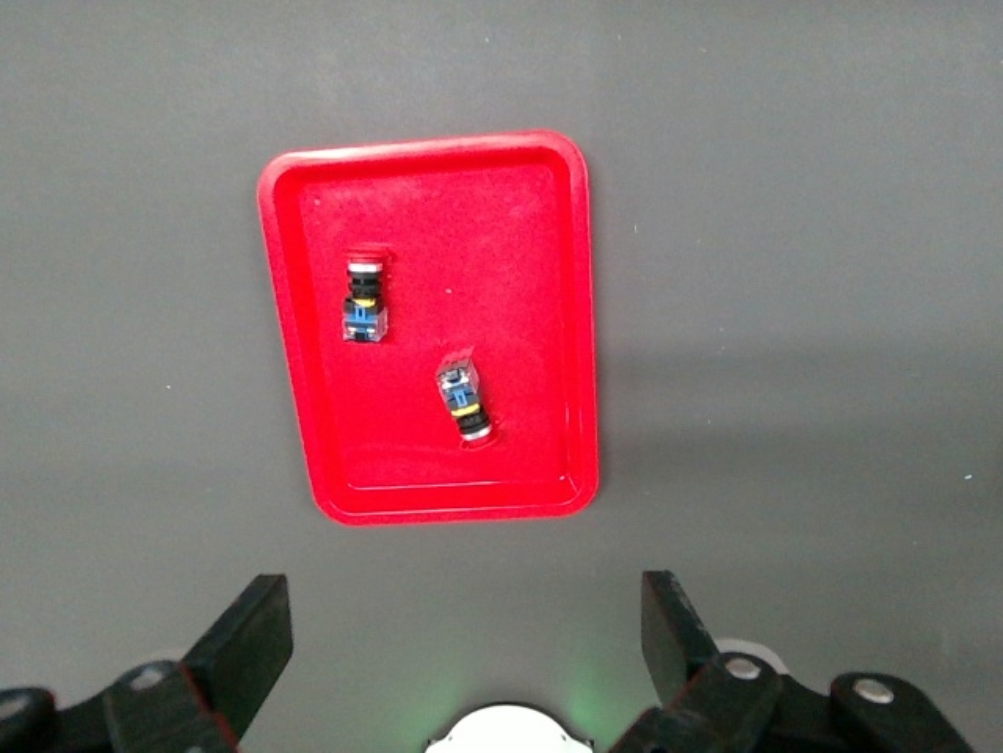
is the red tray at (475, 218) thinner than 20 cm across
No.
